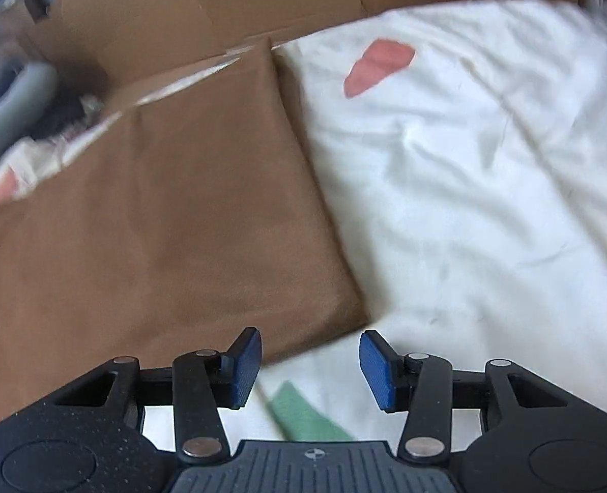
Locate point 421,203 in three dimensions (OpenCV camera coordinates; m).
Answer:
(0.064, -0.024, 0.203)

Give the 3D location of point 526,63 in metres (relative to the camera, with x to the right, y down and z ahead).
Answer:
(0.153, -0.126, 0.212)

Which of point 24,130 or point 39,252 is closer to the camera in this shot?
point 39,252

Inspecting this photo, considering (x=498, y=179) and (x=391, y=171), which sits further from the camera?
(x=391, y=171)

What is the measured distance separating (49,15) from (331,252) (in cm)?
65.9

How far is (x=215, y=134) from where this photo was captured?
31.2cm

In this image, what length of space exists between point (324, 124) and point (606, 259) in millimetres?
206

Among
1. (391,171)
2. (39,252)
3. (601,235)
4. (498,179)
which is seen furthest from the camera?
(39,252)

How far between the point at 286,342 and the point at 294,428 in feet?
0.142

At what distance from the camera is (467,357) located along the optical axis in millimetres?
152

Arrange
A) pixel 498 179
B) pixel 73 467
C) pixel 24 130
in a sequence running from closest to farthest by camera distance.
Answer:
pixel 73 467, pixel 498 179, pixel 24 130

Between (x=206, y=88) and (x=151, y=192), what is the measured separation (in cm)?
13.6

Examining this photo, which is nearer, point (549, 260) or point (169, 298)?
point (549, 260)

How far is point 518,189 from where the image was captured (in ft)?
0.580

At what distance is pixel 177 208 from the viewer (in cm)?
28.2

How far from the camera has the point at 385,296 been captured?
0.610 ft

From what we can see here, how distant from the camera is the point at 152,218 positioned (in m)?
0.290

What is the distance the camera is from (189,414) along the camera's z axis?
6.7cm

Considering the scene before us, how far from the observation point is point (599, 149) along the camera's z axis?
16.4 centimetres

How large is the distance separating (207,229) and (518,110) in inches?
8.54

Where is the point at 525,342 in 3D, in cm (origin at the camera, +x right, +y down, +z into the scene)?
(9.5, 4.2, 14.3)

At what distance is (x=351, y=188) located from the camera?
0.753 ft

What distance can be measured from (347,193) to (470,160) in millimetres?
76
